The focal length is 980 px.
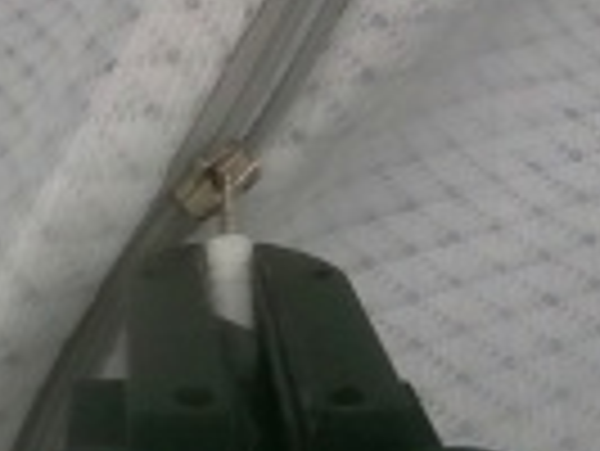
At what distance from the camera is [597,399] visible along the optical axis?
15.3 cm

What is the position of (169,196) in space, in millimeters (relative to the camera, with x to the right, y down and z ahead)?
(-17, -4, 126)

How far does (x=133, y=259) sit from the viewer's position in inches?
4.90

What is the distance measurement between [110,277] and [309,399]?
0.170 feet

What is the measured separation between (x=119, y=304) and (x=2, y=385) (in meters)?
0.018

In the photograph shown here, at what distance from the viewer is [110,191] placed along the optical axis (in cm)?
11.7

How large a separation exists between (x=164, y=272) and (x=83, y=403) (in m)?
0.027

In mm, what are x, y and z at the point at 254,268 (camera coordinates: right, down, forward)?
(-5, 5, 113)

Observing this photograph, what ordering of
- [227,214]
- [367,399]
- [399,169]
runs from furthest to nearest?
1. [399,169]
2. [227,214]
3. [367,399]

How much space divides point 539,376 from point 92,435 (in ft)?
0.283

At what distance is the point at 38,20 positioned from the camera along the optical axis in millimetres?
164

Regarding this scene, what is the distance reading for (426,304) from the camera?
0.497 feet

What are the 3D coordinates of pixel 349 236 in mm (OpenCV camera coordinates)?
(7, 2, 152)

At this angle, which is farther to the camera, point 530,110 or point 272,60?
point 530,110

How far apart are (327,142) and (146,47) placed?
0.107 feet

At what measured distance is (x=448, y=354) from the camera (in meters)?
0.149

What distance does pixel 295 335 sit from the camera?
0.294ft

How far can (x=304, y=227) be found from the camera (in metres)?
0.149

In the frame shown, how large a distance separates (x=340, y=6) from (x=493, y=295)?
49 mm

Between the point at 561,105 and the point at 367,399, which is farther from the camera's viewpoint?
the point at 561,105

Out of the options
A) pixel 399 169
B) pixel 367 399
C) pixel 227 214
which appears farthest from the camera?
pixel 399 169

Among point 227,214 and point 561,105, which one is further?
point 561,105

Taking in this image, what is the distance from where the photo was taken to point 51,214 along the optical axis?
0.117m
